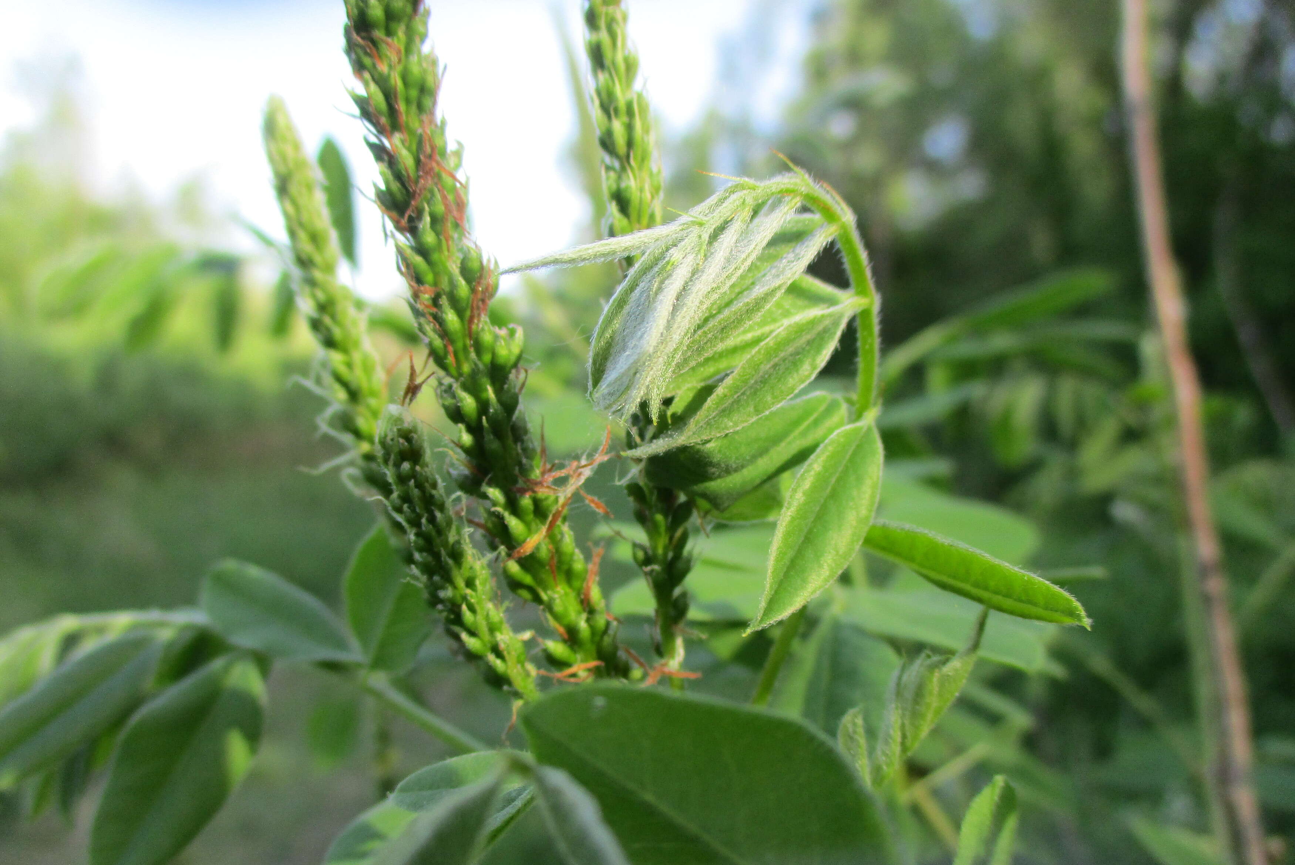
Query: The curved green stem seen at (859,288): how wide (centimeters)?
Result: 0.2cm
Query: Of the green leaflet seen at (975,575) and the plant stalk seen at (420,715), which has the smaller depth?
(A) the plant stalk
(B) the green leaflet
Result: B
